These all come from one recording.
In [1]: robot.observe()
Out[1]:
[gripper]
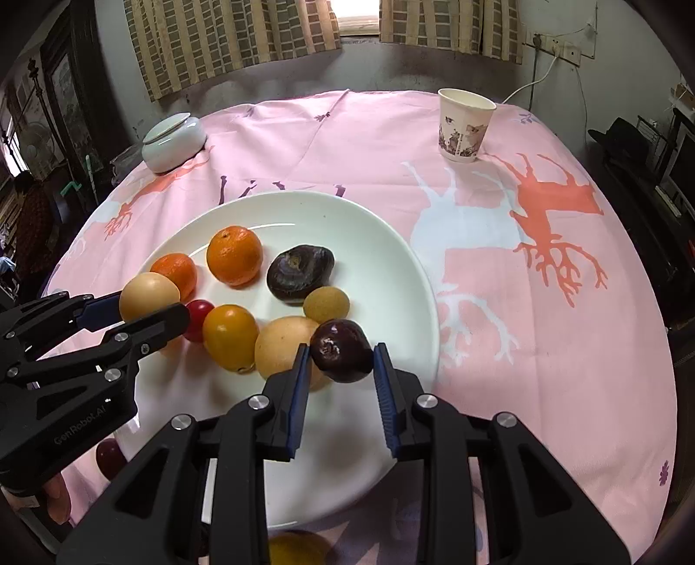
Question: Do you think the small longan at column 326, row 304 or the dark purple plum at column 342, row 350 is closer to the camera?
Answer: dark purple plum

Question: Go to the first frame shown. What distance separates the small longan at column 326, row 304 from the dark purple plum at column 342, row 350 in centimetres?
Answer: 5.0

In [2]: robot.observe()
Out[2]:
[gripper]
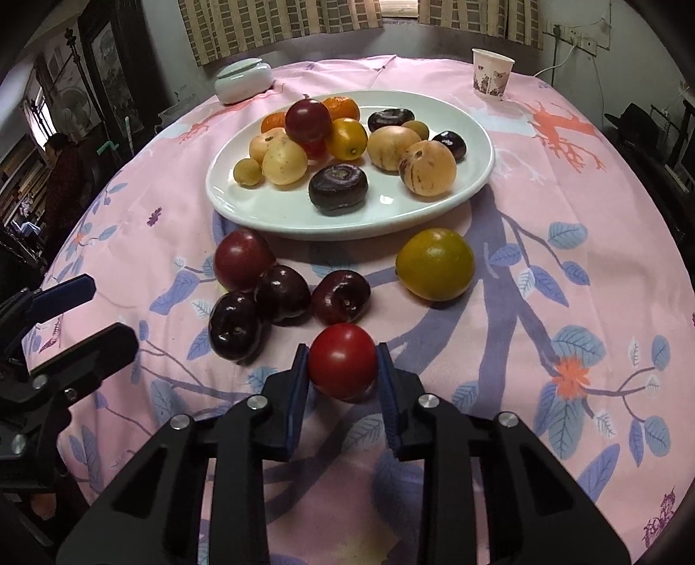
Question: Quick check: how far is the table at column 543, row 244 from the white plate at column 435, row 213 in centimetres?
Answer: 9.2

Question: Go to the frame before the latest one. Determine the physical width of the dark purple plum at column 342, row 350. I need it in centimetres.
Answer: 2.6

